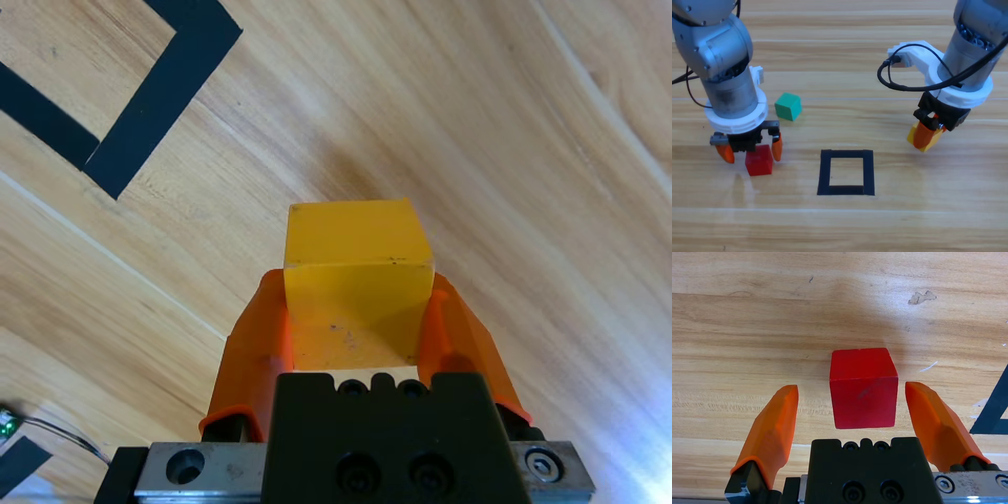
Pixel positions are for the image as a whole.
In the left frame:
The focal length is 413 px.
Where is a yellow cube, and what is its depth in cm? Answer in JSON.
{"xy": [360, 282], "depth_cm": 11.7}
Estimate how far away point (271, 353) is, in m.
0.103
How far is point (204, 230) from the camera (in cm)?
20.8
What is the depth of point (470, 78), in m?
0.171
